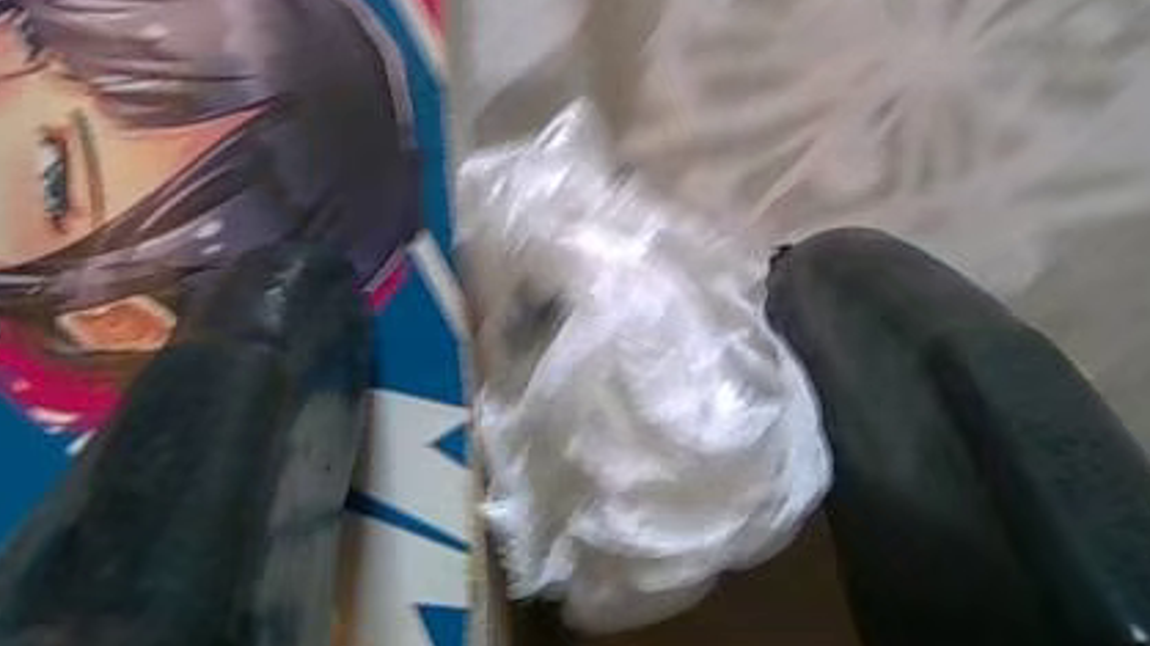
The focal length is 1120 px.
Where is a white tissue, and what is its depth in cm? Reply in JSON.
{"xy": [647, 424], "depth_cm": 8.9}
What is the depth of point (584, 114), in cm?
11.3
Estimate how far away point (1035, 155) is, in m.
0.112
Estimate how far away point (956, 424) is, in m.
0.070
